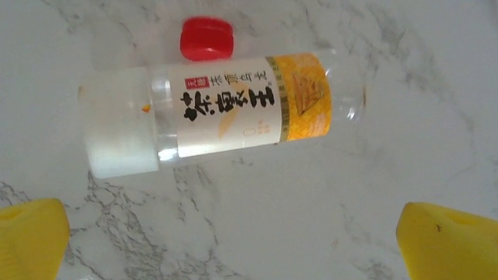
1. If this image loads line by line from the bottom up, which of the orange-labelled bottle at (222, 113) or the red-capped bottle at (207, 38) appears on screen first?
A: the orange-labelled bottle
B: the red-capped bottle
A
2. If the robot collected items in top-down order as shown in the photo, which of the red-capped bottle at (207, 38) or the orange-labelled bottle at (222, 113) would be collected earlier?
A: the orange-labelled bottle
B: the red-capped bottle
B
